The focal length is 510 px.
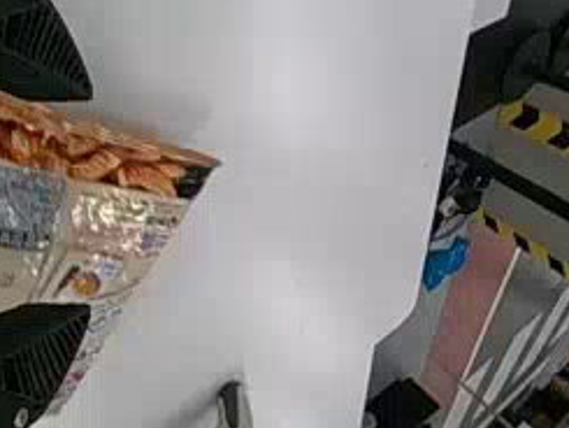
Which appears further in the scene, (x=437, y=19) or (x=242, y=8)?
(x=437, y=19)

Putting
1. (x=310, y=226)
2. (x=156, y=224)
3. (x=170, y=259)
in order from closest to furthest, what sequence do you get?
(x=156, y=224)
(x=170, y=259)
(x=310, y=226)

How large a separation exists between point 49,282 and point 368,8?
0.287 metres

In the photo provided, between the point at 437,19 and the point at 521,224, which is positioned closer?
the point at 437,19

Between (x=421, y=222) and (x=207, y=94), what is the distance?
1.277 feet

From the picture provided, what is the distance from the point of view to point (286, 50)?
341 mm

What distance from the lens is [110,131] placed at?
27.9 centimetres

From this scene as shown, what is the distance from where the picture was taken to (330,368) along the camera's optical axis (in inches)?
28.49

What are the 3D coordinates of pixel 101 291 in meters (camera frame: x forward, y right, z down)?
(0.330, -0.122, 0.052)

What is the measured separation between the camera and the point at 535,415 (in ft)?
33.340

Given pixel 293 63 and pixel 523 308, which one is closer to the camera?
pixel 293 63

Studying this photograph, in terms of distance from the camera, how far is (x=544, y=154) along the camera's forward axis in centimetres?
230.0

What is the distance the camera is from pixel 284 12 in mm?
323

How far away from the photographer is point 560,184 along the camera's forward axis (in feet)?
7.547

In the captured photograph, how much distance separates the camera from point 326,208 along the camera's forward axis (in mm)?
476

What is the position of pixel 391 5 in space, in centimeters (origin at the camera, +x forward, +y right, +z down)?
(38.1, 8.0, -15.8)

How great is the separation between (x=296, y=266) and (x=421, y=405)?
3.408 metres

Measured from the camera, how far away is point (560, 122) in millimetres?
2213

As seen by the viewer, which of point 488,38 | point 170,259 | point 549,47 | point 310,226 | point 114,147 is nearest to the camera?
point 114,147

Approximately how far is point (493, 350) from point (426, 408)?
2219mm

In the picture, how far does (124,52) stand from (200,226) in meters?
0.152

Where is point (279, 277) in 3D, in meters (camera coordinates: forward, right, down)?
(0.492, -0.005, 0.062)

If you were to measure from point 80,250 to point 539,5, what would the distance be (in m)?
2.294
